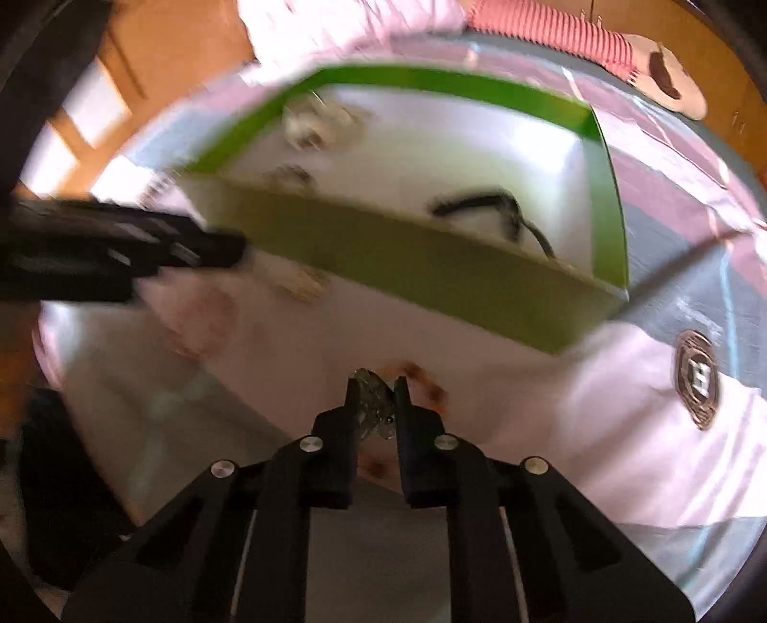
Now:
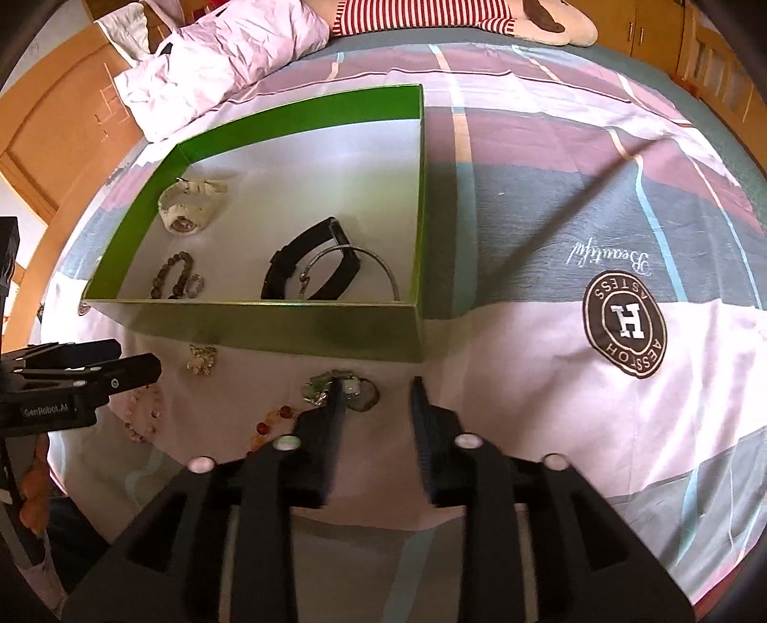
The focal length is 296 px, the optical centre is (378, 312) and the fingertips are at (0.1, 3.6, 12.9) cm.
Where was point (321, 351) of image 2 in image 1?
[467, 315]
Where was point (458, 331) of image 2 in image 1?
[593, 337]
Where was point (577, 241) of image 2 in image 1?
[678, 295]
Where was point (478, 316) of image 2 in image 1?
[609, 329]
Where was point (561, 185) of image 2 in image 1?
[671, 242]
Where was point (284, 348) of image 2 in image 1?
[423, 299]
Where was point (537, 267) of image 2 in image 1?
[651, 305]
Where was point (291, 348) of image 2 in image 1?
[432, 300]
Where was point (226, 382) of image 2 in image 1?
[329, 317]
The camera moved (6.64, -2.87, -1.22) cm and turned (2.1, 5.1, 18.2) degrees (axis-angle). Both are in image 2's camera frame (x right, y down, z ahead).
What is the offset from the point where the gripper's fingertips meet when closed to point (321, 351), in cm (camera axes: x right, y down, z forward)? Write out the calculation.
Same point in image 1: (467, 315)
Lens distortion: small
With the camera's turn undone = (467, 315) rotated by (-2.1, -5.1, -18.2) degrees = (438, 302)
Parallax in x = 438 - 321 = 117 px
Pixels from centre = 438 - 378 = 60 px
Depth = (focal length × move right - pixels from centre × move ahead) / parallax = (296 × 6.64 - 60 × (-1.22)) / 117 = (1965.44 - (-73.2)) / 117 = 2038.64 / 117 = 17.4 cm
Right of the camera = (x - centre x) × depth / focal length = (321 - 378) × 17.4 / 296 = -3.4 cm
Down from the camera = (y - centre y) × depth / focal length = (351 - 312) × 17.4 / 296 = 2.3 cm
From the fingertips = (right, down, depth) - fingertips = (-3.4, 2.3, 17.4) - (0.1, 3.6, 12.9) = (-3.5, -1.3, 4.5) cm
Between the fingers? no
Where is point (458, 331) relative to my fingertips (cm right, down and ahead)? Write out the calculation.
Same point in image 1: (593, 337)
Lens distortion: too large to triangulate
Depth by eye ≈ 16.9 cm
Right of the camera = (x - centre x) × depth / focal length = (458 - 378) × 16.9 / 296 = 4.6 cm
Down from the camera = (y - centre y) × depth / focal length = (331 - 312) × 16.9 / 296 = 1.1 cm
From the fingertips = (right, down, depth) - fingertips = (4.6, 1.1, 16.9) - (0.1, 3.6, 12.9) = (4.5, -2.5, 4.0) cm
Between the fingers? no
